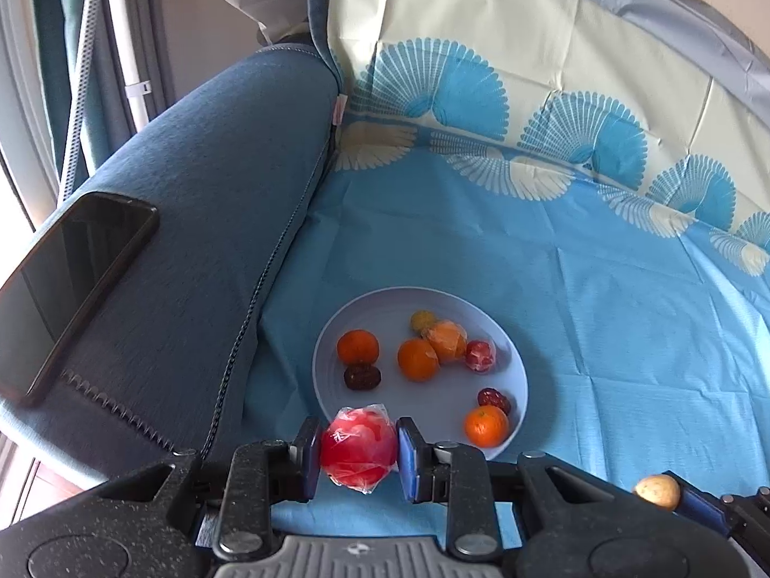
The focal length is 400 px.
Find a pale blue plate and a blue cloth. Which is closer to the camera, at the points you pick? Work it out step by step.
Pale blue plate: at (440, 403), depth ≈ 35.2 cm
Blue cloth: at (661, 357), depth ≈ 40.9 cm
Depths: 35.2 < 40.9
Closer to the camera: pale blue plate
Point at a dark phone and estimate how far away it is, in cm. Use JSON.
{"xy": [45, 301], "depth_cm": 18.5}
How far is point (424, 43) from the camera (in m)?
0.519
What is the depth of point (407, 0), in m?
0.474
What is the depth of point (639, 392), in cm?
37.6
